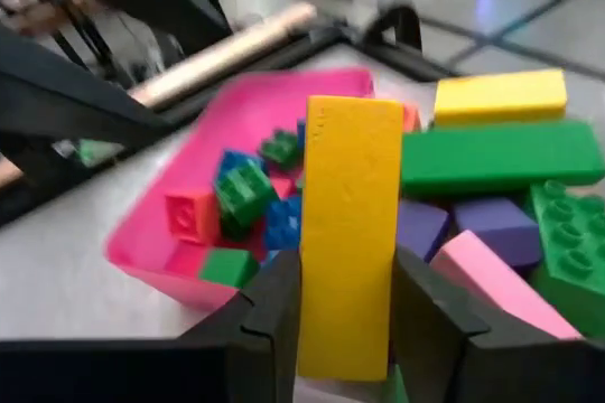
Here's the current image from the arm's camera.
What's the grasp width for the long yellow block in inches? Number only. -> 1.0
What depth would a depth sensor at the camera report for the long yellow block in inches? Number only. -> 3.8
